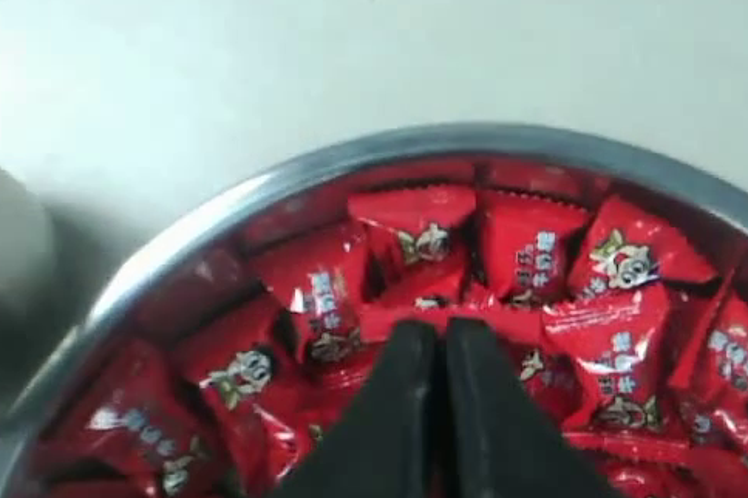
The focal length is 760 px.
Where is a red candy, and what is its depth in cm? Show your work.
Position in the image: (629, 249)
Endpoints: (632, 206), (642, 283)
Span in pixels = sqrt((642 - 632)^2 + (283 - 206)^2) = 78 px
True span: about 1.8 cm
Depth = focal length * true span / span in pixels = 760 * 1.8 / 78 = 17.5 cm
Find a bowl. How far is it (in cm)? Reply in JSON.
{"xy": [187, 272], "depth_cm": 17.7}
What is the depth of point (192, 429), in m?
0.180
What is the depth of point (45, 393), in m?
0.167
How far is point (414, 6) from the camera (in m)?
0.221
